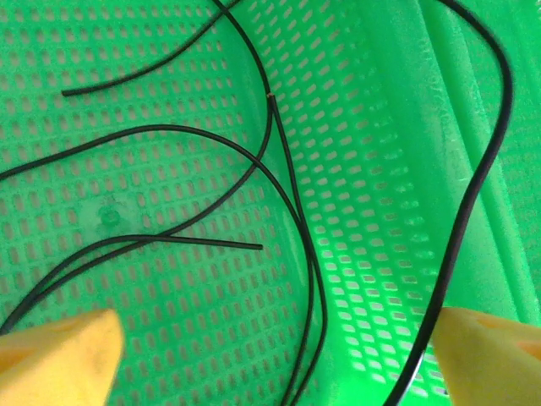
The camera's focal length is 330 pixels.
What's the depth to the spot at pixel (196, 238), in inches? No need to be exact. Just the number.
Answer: 7
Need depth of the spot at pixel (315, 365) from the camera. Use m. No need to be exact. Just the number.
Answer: 0.19
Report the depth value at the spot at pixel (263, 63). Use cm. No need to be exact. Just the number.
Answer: 20
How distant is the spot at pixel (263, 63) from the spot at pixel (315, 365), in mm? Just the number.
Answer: 180
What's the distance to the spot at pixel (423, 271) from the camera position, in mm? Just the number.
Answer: 141
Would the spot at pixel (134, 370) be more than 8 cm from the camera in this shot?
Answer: yes
